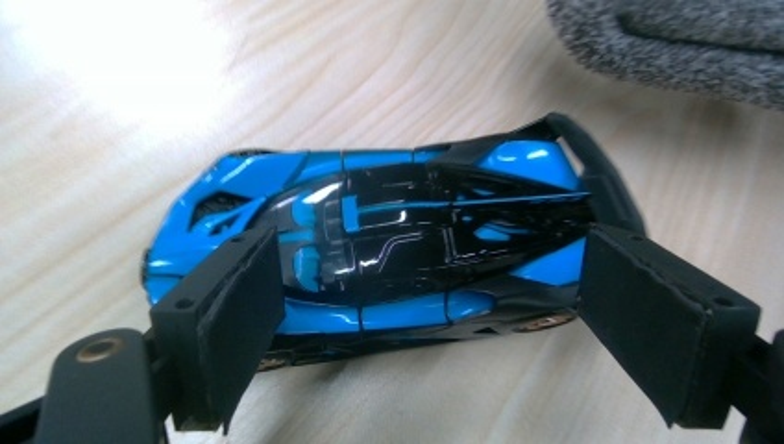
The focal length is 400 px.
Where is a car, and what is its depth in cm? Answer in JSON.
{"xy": [431, 234], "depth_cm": 11.3}
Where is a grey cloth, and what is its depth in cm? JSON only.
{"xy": [686, 45], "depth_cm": 14.0}
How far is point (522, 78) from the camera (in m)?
0.199
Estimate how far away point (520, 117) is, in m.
0.186
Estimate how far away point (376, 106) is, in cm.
17.9
